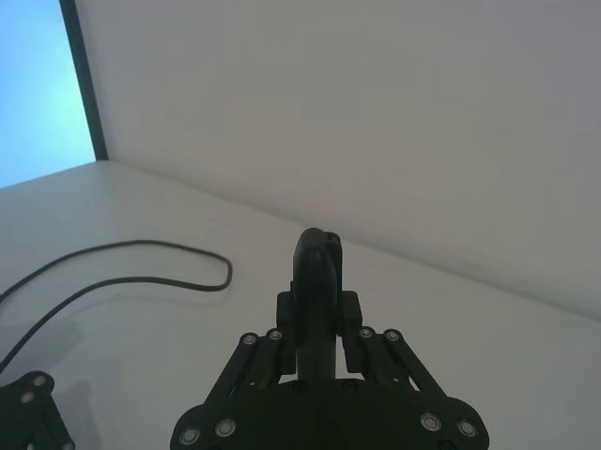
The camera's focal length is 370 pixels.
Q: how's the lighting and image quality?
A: it's dim and a bit soft, with a bright blue glow in the top left corner.
Q: How far away does the surface at column 68, row 38 sit from the point where this was shot? Answer in mm. Tell me briefly.
A: 631 mm.
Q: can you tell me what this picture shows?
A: a black robot gripper points out over a pale, mostly bare surface with a looped dark cable on the left, a plain wall behind and a bright blue panel in the top left corner.
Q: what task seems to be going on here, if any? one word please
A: none
Q: From where the camera sits, does the surface at column 119, row 322 lie nearer than the surface at column 86, row 126? Return a boolean.
A: True
Q: Depth reading at the surface at column 560, row 311? Answer in mm. Tell me briefly.
A: 387 mm from the camera.
Q: Is the surface at column 156, row 214 in front of the wall at column 376, row 112, as seen from the camera? Return a boolean.
A: False
